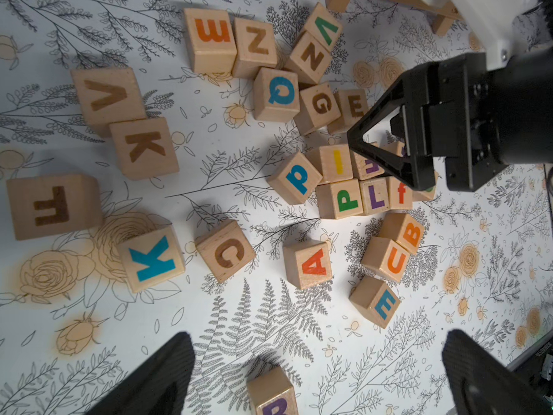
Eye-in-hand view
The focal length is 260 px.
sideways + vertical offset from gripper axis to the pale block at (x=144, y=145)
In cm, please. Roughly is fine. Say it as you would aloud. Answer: Ten centimetres to the left, four centimetres up
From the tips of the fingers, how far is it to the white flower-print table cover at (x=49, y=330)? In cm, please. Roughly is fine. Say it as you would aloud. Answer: Seventeen centimetres
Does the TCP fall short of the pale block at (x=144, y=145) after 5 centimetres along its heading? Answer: Yes
